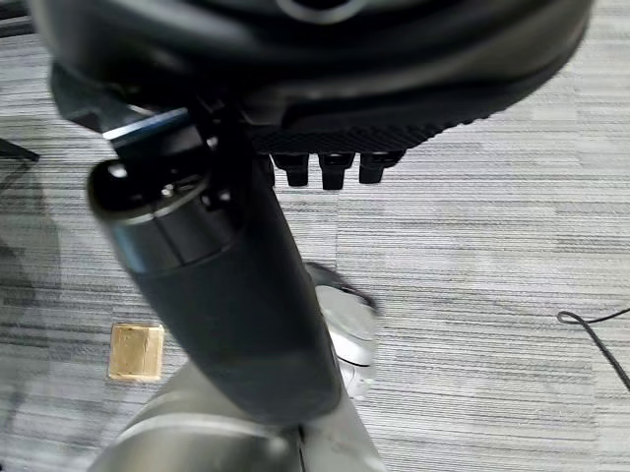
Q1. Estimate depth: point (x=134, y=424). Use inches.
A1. ~5.1 in

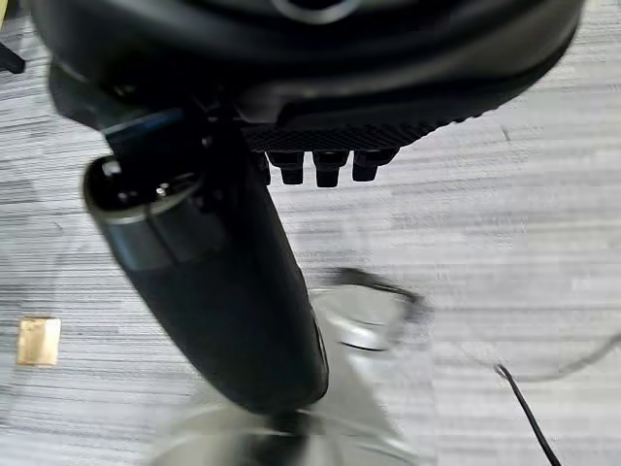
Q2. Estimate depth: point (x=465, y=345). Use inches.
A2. ~22.5 in

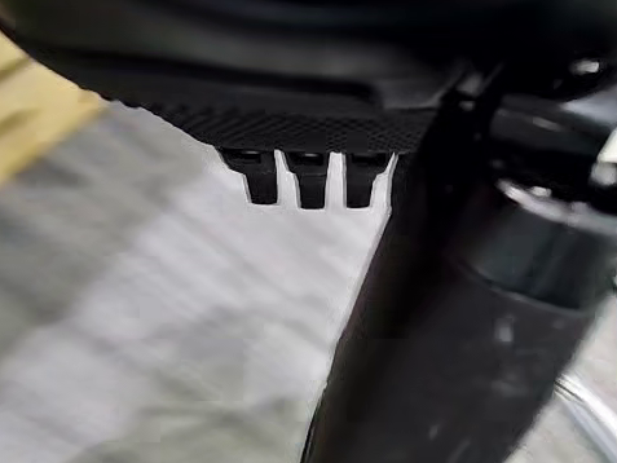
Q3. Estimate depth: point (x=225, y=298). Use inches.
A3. ~28.2 in

